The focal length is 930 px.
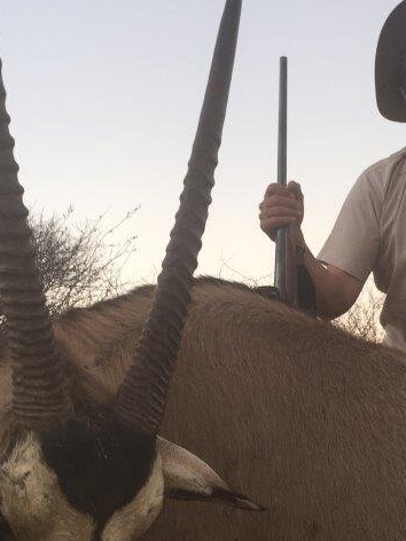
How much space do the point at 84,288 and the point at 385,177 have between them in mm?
7144

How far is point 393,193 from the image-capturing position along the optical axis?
6.21 m

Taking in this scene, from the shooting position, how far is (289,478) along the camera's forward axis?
368cm

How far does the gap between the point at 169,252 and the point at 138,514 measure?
0.92m

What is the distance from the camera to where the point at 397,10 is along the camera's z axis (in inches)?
249

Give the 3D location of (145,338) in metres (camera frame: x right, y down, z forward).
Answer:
(-0.19, 0.23, 3.08)

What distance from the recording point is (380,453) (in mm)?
3827

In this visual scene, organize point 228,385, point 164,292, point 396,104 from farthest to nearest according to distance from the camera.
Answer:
point 396,104 > point 228,385 > point 164,292

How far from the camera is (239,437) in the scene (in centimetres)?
365

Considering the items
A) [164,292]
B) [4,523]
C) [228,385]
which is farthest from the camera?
[228,385]

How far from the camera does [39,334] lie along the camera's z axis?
9.38 ft

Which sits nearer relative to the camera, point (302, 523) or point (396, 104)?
point (302, 523)

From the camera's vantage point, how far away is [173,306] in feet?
10.4

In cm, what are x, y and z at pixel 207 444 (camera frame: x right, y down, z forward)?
(2, 67, 357)

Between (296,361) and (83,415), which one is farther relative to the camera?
(296,361)

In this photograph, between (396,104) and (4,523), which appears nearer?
(4,523)

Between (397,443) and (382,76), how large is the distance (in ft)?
11.1

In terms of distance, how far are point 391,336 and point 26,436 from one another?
403 cm

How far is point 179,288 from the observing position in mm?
3186

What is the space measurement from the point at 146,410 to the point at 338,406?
1.23 metres

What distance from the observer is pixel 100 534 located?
2602mm

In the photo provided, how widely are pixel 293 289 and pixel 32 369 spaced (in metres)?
3.18

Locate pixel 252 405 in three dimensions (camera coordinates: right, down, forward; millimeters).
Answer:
(201, 544, 3734)
